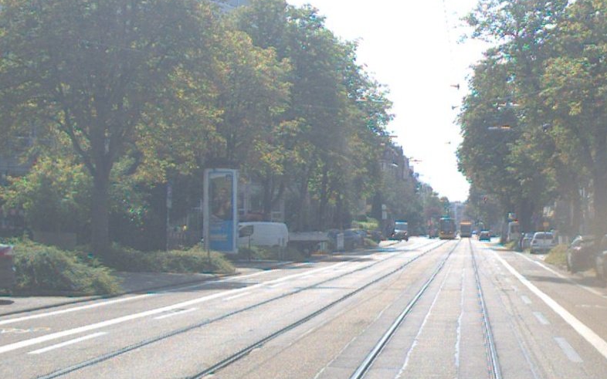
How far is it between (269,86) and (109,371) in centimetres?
4440

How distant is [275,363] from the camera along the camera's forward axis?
14169 millimetres

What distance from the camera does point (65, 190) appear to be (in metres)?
51.4

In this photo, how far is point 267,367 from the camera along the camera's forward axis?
1376cm

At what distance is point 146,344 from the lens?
16899mm

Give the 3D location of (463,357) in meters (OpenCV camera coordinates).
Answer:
(1.89, 1.91, 14.69)

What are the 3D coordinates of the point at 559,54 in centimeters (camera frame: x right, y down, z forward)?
(942, -479, 4545)

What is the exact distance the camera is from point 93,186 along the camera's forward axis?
51.3 m

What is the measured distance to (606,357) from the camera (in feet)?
49.0

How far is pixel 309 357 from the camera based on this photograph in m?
14.8

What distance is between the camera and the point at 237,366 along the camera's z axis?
45.6ft

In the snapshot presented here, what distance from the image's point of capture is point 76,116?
130ft

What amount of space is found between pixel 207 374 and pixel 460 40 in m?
37.4

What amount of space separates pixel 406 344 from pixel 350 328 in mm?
2758

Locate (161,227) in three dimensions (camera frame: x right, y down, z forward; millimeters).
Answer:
(-7066, 1853, 64774)

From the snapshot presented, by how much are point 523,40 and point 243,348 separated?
3169cm
